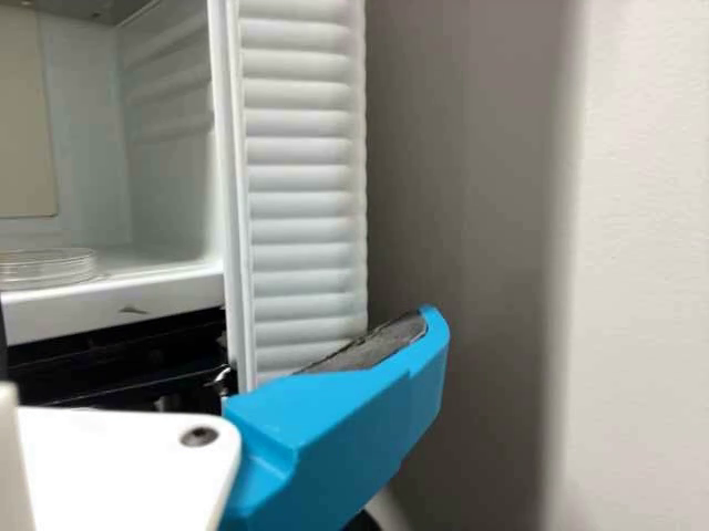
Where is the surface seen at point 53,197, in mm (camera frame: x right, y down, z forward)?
(-356, -80, 595)

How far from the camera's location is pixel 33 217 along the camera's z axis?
1.925 ft

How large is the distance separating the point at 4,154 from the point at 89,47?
15.6 centimetres

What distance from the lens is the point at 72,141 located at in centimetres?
59.7

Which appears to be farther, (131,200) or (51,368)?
(131,200)

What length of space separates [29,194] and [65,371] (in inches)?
12.15

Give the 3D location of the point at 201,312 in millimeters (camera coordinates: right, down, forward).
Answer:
(-131, 41, 429)

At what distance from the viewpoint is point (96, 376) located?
0.384 meters

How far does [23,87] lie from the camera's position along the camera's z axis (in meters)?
0.562

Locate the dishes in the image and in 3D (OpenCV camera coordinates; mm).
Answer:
[45,269], at (-235, 4, 384)

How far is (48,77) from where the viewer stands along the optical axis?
573 millimetres

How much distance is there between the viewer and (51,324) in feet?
1.208

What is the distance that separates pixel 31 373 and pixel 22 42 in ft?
1.309

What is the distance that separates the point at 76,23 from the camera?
0.576m

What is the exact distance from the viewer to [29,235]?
0.585 m

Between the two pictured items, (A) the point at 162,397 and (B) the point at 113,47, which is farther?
(B) the point at 113,47

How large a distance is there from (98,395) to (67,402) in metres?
0.021
